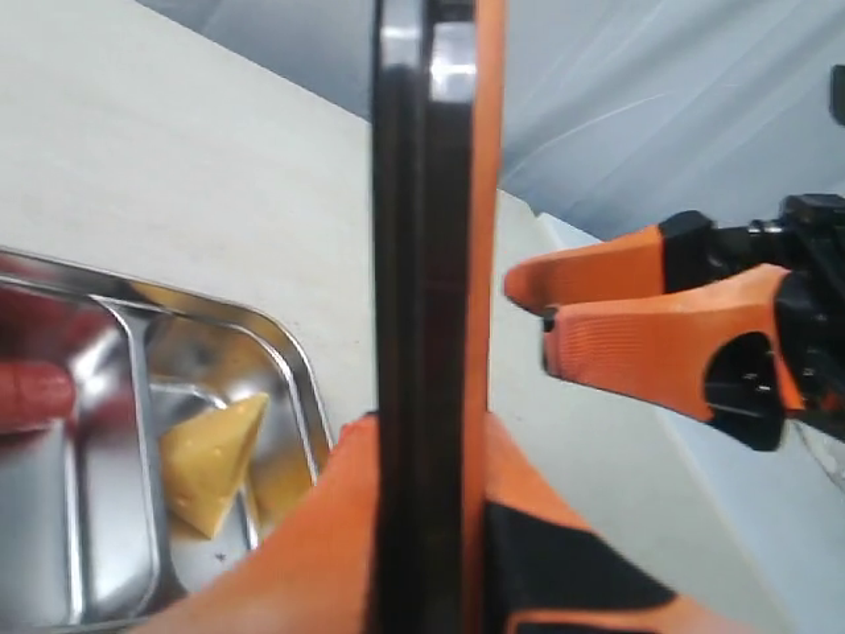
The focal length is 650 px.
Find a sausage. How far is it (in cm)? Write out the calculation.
Location: (36, 390)
Opposite edges: (37, 362), (37, 428)
Apparent size = 428 - 362 = 66 px
Physical size ≈ 2.9 cm
Distance from the camera = focal length · physical size / apparent size = 650 · 2.9 / 66 = 28.6 cm
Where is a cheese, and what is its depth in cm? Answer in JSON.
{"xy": [206, 452], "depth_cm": 29.7}
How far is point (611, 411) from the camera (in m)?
0.735
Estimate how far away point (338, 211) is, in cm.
61.5
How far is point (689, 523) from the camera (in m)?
0.691
